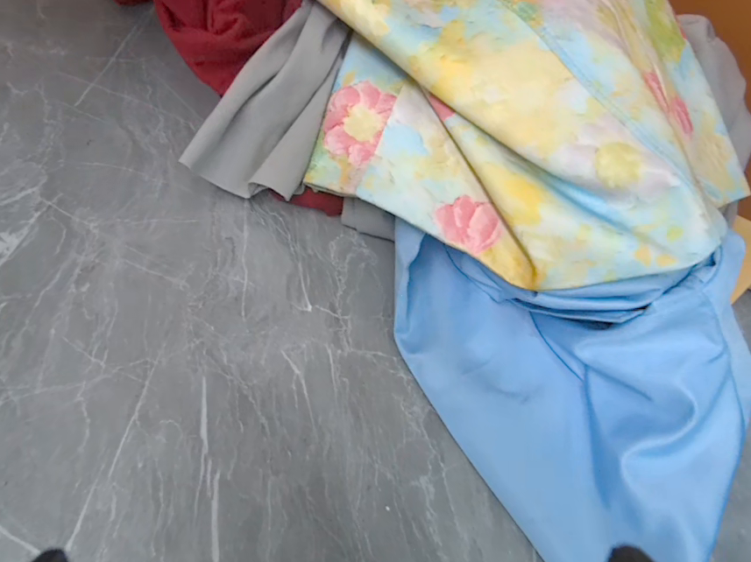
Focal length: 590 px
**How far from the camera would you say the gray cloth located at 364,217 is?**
~13.5 inches.

